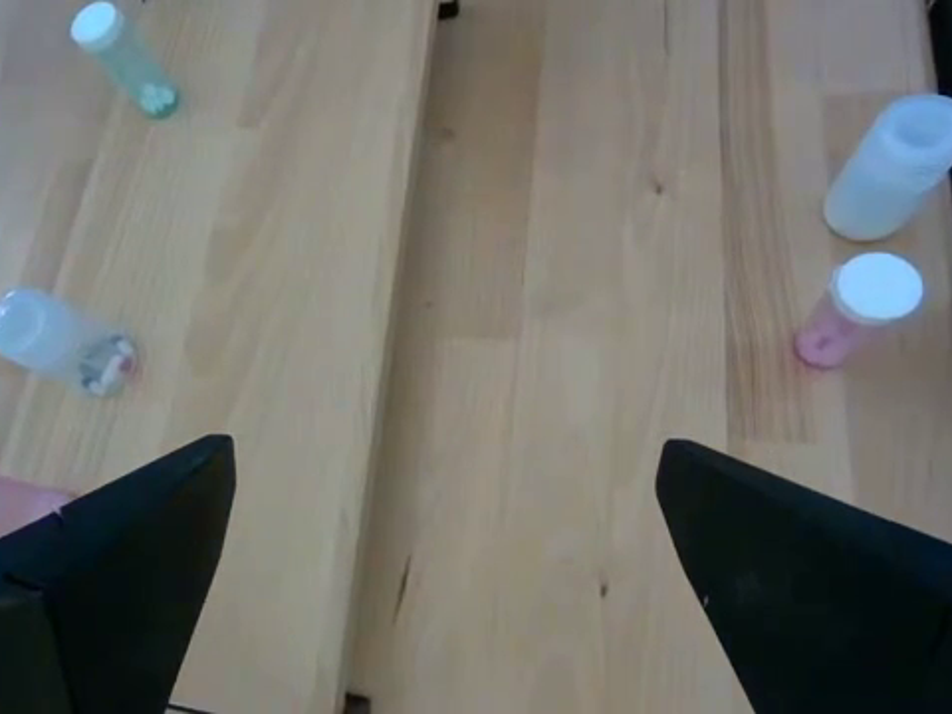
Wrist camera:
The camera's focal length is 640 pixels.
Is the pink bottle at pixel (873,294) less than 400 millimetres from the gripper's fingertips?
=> Yes.
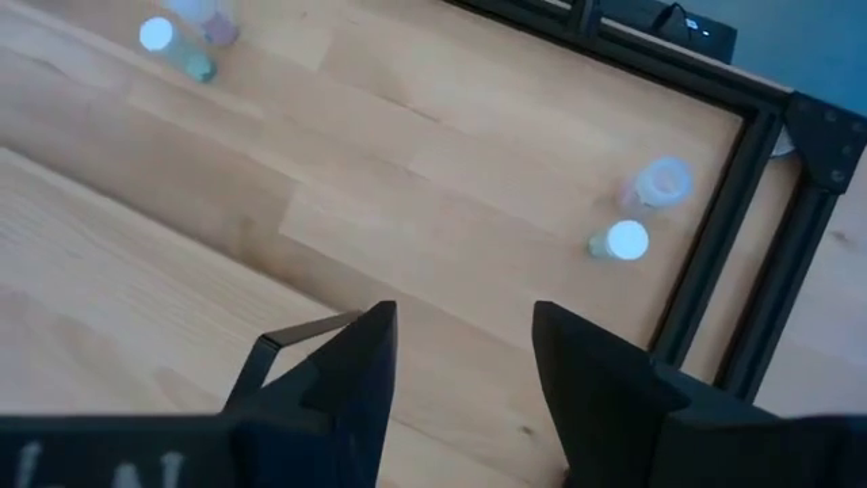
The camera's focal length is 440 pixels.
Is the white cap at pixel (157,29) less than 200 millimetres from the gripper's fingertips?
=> No.
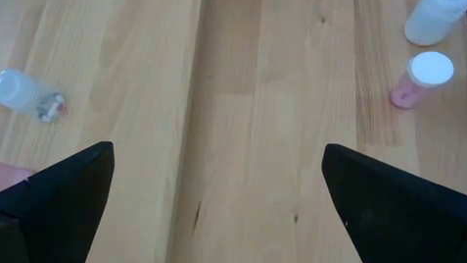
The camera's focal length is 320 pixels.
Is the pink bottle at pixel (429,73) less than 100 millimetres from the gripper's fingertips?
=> No.
